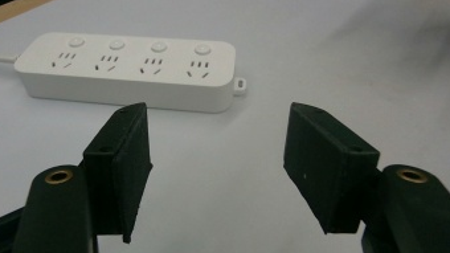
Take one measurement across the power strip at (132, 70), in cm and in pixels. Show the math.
Real size ≈ 20.3 cm
Edge pixels: (15, 61), (233, 78)
Size in pixels = √((233 - 15)² + (78 - 61)²) = 219 px
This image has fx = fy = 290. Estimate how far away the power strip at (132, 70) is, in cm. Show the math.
Distance from the camera = focal length × real size / size in pixels = 290 × 20.3 / 219 = 26.9 cm
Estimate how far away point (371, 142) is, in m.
0.234
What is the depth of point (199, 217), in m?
0.197
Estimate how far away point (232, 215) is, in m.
0.198
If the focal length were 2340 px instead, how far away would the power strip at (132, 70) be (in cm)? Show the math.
Distance from the camera = focal length × real size / size in pixels = 2340 × 20.3 / 219 = 216.9 cm
